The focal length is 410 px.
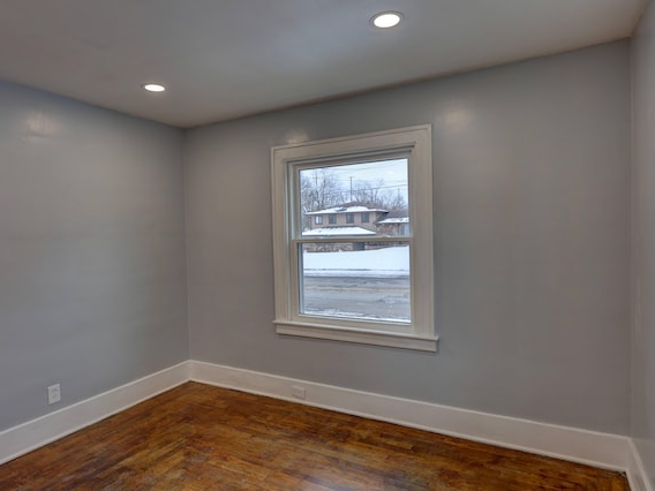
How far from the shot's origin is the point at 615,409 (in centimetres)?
247

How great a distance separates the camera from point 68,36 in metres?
2.11

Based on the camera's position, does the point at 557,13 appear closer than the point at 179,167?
Yes

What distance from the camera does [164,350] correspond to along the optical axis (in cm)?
384

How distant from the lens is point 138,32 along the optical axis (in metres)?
2.11

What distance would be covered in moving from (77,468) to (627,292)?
3468mm

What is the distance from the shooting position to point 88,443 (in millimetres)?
2858

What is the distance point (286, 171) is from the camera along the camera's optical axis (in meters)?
3.54

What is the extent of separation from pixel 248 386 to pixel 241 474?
1.30 m

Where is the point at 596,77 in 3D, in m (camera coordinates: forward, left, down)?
(2.45, -1.58, -0.98)

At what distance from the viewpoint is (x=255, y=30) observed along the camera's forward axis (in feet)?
7.01

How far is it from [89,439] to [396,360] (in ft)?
7.46

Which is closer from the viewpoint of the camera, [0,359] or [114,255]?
[0,359]

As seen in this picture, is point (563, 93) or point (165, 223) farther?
point (165, 223)

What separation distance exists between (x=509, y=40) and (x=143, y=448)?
3.42 m

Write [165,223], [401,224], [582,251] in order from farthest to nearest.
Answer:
[165,223] > [401,224] > [582,251]

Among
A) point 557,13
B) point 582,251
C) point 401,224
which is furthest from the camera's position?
point 401,224

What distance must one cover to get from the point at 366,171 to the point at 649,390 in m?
2.17

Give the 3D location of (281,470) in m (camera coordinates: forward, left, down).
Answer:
(2.50, 0.28, 1.37)

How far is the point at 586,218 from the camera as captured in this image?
8.18 ft

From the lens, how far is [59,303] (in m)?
2.98

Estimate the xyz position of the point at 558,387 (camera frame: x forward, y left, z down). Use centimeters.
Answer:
(259, -144, 89)

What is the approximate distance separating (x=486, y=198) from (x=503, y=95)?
0.67 m
